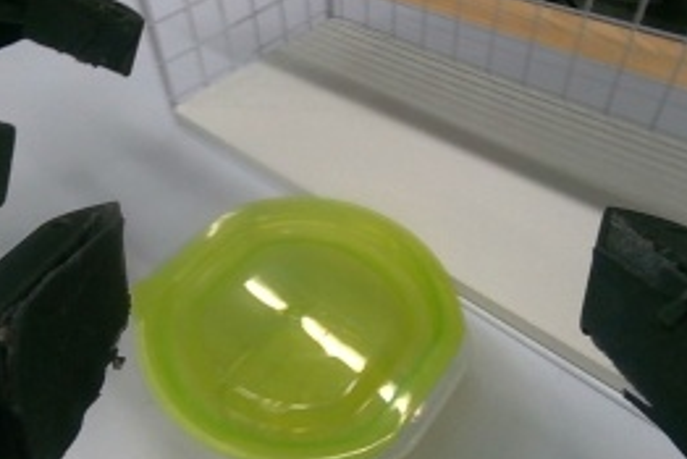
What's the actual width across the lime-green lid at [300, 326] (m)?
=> 0.100 metres.
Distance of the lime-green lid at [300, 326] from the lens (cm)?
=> 19.7 centimetres.
